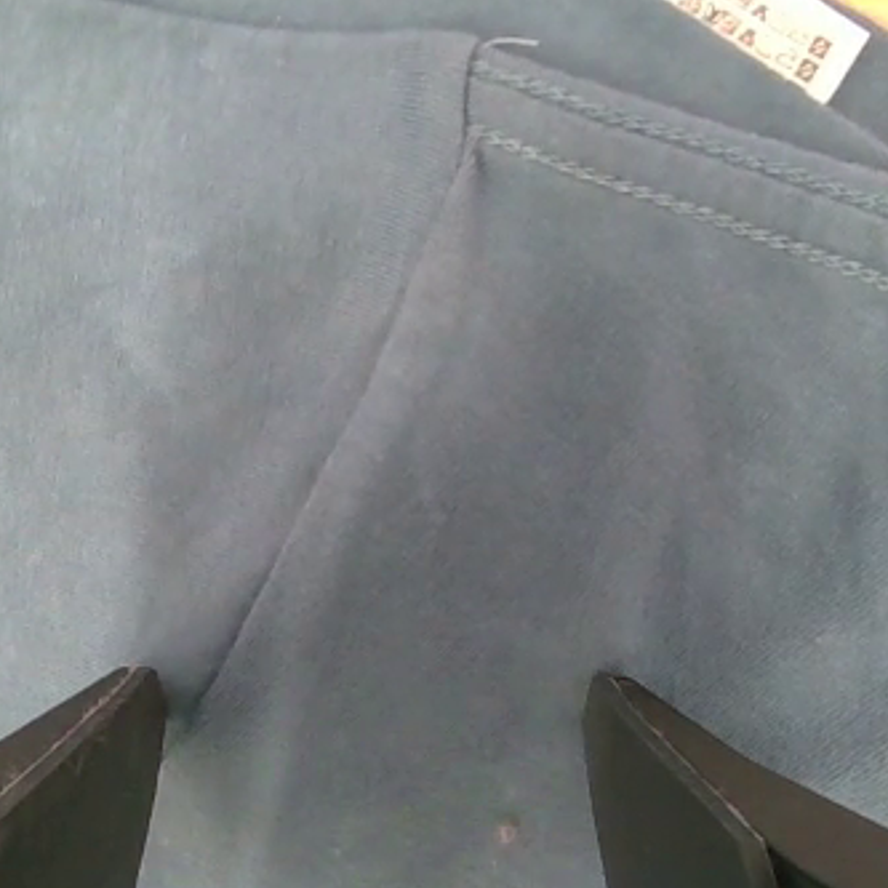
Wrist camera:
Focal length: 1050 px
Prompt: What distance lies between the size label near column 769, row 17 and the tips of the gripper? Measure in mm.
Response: roughly 102 millimetres

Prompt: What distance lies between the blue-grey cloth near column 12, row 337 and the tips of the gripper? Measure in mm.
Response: roughly 75 millimetres

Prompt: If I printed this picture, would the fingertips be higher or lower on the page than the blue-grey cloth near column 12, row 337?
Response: lower

